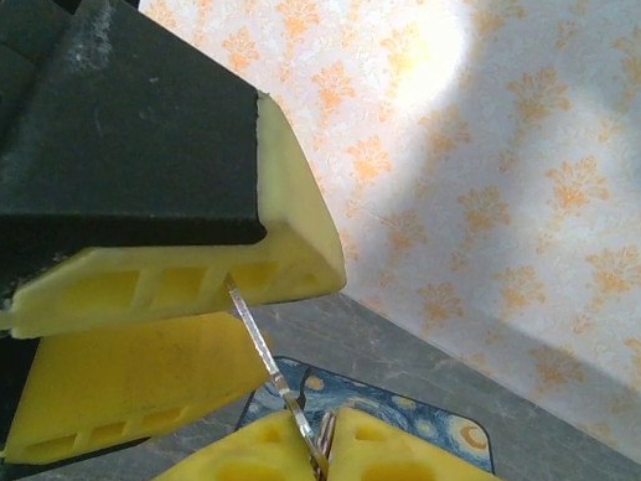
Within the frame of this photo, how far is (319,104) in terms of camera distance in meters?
0.59

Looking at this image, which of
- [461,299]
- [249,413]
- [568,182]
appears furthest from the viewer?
[461,299]

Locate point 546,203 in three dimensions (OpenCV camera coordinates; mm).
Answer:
(228, -37, 487)

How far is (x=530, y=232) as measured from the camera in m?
0.50

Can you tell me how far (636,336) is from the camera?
47.5cm

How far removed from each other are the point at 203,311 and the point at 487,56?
0.48 meters

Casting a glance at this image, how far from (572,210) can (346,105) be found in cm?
27.0

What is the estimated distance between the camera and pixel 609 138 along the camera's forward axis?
1.456 ft

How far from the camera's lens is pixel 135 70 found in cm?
7.8

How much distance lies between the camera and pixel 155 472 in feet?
1.11

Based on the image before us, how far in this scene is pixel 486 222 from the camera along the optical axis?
0.52 meters

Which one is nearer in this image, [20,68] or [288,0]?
[20,68]

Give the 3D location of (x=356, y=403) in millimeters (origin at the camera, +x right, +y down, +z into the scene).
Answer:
(26, 117, 343)

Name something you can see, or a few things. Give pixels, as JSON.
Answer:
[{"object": "thin silver key", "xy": [264, 350]}]

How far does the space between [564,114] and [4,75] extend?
485 millimetres

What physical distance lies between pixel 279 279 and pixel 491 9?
476 mm

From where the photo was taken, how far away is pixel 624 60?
42.3 centimetres
